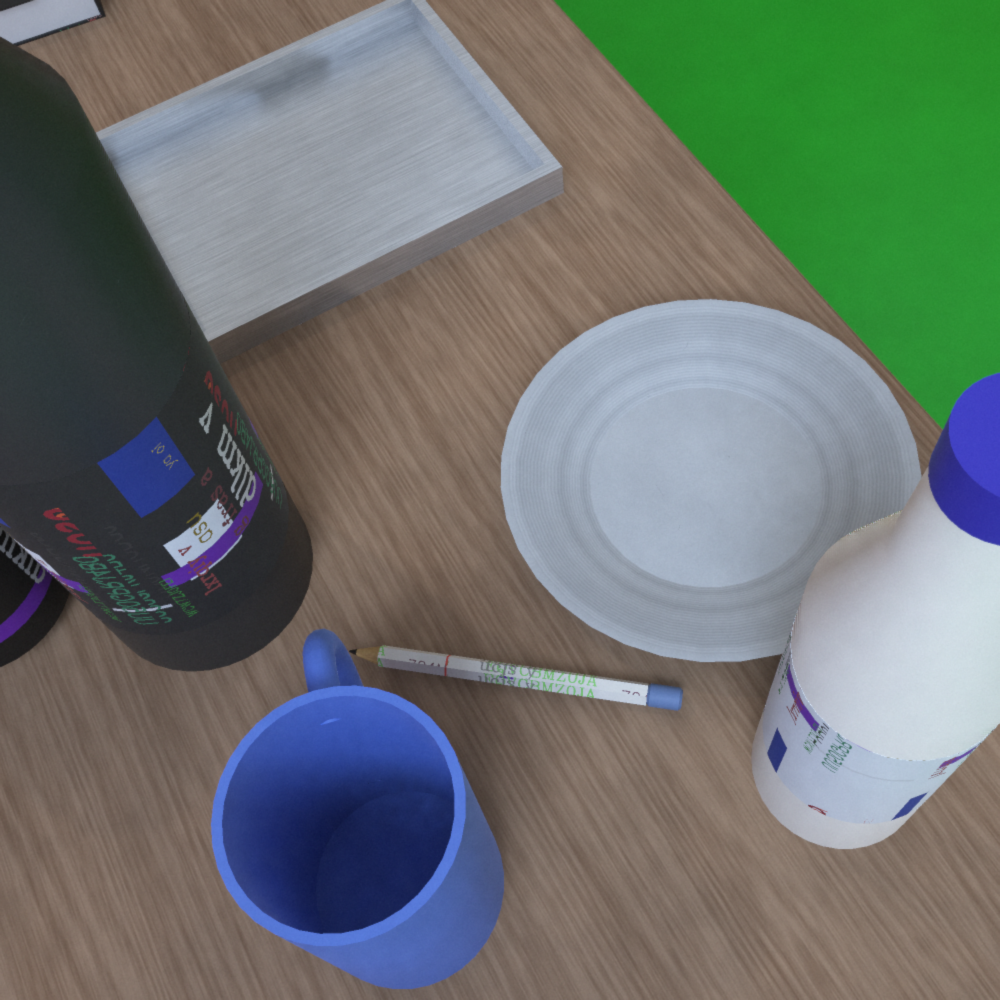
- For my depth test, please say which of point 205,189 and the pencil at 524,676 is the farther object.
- Point 205,189
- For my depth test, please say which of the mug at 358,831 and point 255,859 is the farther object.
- The mug at 358,831
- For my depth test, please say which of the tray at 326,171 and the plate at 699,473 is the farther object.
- The tray
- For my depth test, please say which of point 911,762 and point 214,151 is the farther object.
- Point 214,151
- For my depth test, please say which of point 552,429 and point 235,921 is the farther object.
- Point 552,429
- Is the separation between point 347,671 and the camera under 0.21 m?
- No
